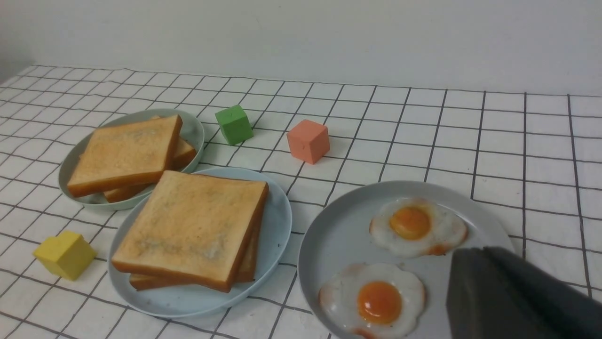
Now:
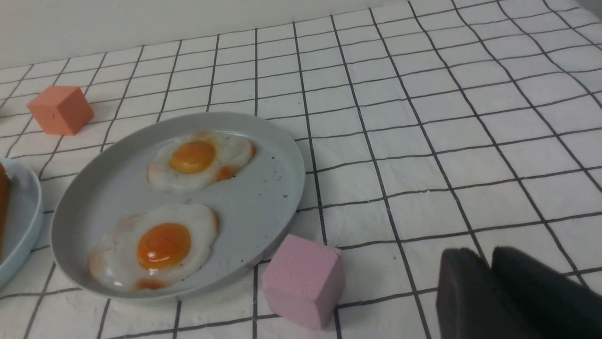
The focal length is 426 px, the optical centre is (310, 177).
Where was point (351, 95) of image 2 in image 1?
[575, 201]
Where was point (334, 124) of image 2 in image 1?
[552, 229]
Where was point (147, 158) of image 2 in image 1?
[371, 209]
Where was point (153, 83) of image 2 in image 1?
[380, 130]
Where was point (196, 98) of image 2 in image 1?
[417, 157]
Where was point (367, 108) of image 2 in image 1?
[591, 221]
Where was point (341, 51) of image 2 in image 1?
[572, 143]
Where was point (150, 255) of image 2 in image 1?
[367, 305]
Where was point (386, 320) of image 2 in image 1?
out of view
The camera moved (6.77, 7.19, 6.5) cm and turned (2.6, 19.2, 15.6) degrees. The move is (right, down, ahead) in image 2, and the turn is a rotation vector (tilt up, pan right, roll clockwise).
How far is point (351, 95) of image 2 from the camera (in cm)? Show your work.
Match in image 1: (575, 201)
Lens distortion: small
With the camera's turn undone = (575, 201) rotated by (-2.6, -19.2, -15.6) degrees = (407, 171)
Disparity in y = 171 - 95 = 76 px
Pixels from centre = 171 - 177 = -6 px
Depth = (focal length * move down - pixels from centre * move ahead) / disparity = (426 * 7.19 - (-6) * 6.5) / 76 = (3062.94 - (-39)) / 76 = 3101.94 / 76 = 40.8 cm
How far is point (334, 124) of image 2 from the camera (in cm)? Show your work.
Match in image 1: (552, 229)
Lens distortion: small
With the camera's turn undone = (552, 229) rotated by (-2.6, -19.2, -15.6) degrees = (397, 200)
Disparity in y = 200 - 124 = 76 px
Pixels from centre = 200 - 177 = 23 px
Depth = (focal length * move down - pixels from centre * move ahead) / disparity = (426 * 7.19 - 23 * 6.5) / 76 = (3062.94 - 149.5) / 76 = 2913.44 / 76 = 38.3 cm
